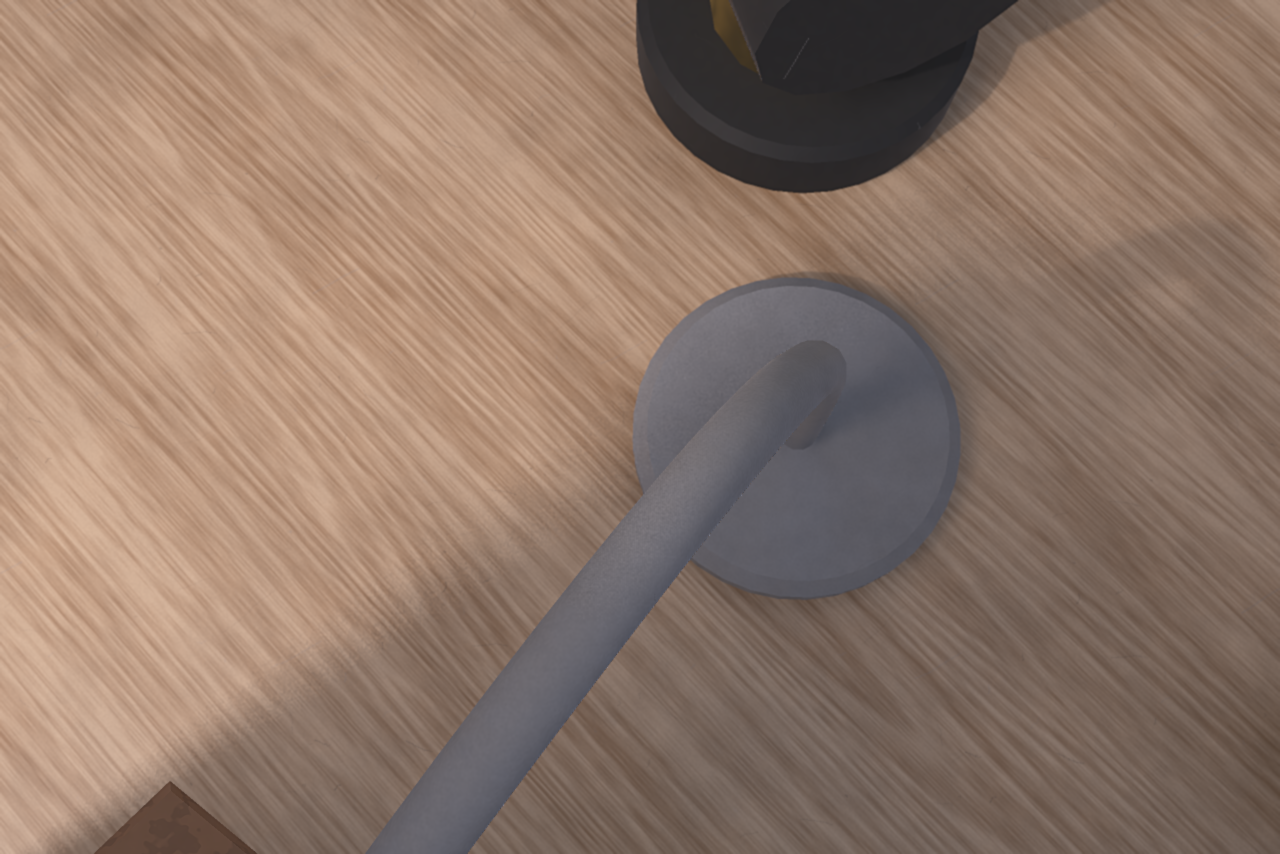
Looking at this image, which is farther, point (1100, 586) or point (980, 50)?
point (980, 50)

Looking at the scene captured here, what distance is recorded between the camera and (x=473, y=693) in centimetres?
45.9

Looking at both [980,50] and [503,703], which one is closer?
[503,703]

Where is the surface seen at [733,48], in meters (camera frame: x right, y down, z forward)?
(0.033, -0.133, 0.472)

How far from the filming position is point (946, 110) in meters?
0.494

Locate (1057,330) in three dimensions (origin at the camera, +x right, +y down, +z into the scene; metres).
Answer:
(0.152, -0.035, 0.489)

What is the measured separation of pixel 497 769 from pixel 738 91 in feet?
1.021

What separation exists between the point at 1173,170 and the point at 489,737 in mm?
390

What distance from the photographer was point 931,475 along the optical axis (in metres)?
0.459

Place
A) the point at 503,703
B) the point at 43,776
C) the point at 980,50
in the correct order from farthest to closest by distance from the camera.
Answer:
the point at 980,50 → the point at 43,776 → the point at 503,703

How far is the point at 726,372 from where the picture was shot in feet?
1.530

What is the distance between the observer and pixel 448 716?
457mm

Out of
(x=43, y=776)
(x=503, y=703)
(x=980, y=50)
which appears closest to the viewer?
(x=503, y=703)

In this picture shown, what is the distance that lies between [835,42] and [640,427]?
0.469 ft

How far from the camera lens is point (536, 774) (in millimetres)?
453

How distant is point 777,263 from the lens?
49.5 cm

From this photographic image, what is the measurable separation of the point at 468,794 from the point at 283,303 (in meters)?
0.308

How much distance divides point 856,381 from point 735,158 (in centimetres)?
9.1

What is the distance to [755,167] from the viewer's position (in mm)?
482

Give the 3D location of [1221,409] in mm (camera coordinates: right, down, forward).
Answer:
(208, -6, 483)

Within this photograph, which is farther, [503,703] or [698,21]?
[698,21]

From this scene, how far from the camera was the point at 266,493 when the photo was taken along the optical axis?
47.4 centimetres
